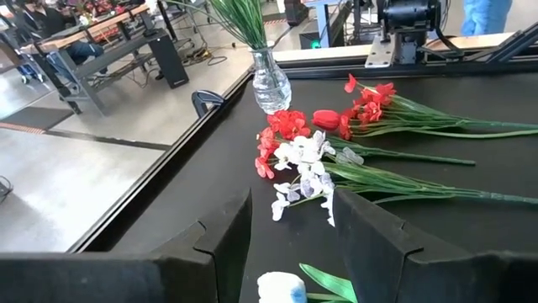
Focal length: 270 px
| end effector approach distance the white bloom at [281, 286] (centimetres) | 9 |
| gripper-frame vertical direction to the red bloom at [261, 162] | down |
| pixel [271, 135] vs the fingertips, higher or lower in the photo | higher |
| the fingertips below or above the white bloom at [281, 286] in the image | above |
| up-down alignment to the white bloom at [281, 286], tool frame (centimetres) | 14 down |
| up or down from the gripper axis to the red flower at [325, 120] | down |
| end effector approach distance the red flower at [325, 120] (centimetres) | 33 |
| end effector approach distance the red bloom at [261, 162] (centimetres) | 27 |
